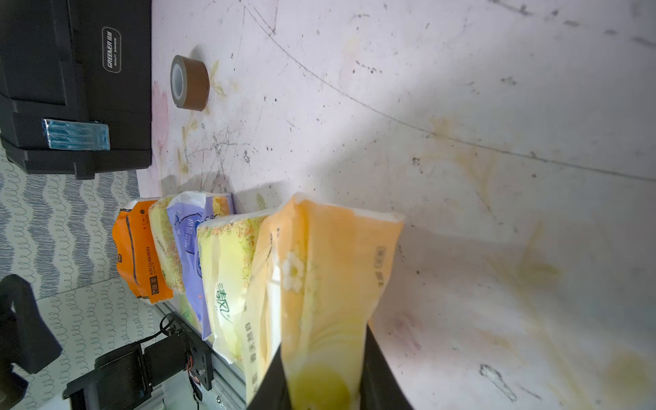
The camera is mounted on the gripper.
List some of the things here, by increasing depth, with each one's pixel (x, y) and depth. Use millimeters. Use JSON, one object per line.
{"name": "yellow tissue packet", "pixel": [227, 244], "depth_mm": 195}
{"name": "brown tape roll", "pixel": [190, 82], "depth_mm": 267}
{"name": "purple tissue packet", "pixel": [186, 210], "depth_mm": 272}

